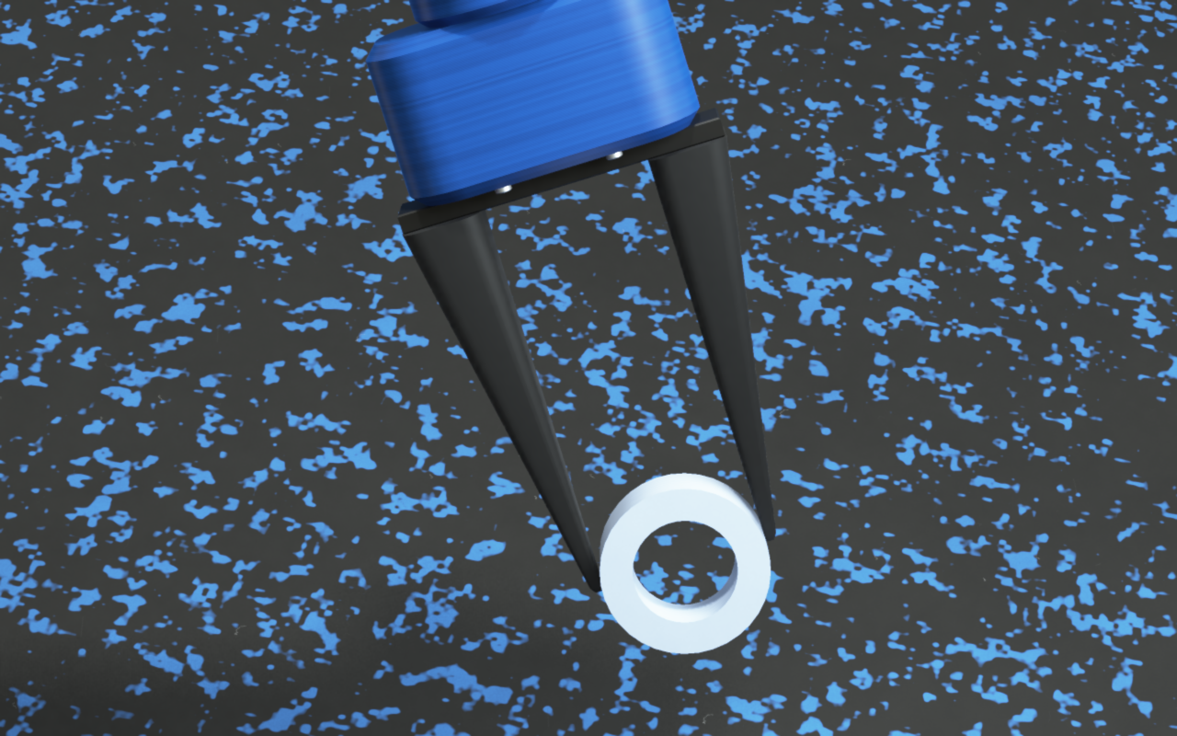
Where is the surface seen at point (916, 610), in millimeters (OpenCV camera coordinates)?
(133, 98, 1365)

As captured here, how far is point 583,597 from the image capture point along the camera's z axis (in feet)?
4.461

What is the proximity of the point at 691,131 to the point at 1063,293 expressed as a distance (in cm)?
57.0

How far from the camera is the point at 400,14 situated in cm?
166.9

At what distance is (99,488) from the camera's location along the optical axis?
1392mm

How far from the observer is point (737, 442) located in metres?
1.017

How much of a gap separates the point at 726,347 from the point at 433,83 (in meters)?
0.119

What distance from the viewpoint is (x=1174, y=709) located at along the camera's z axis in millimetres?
1331

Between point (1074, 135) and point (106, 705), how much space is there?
58.3cm

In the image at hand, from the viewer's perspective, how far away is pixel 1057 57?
1.674m

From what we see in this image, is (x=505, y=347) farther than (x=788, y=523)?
No

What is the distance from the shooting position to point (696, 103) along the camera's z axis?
0.993 meters

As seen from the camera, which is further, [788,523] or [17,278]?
[17,278]

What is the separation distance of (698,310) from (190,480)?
0.446m

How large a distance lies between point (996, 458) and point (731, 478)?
11.6cm

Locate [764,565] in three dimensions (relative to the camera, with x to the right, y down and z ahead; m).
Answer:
(0.053, 0.060, 1.022)

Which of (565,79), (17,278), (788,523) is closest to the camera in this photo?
(565,79)

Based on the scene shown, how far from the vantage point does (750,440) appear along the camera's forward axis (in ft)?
3.333

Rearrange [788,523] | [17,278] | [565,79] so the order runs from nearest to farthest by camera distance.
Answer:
[565,79] < [788,523] < [17,278]

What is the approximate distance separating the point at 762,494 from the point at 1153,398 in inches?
19.51

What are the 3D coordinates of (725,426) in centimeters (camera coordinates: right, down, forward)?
(5.8, 2.5, 144.5)

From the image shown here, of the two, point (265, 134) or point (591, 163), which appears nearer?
point (591, 163)

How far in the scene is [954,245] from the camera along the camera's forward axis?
5.093 ft
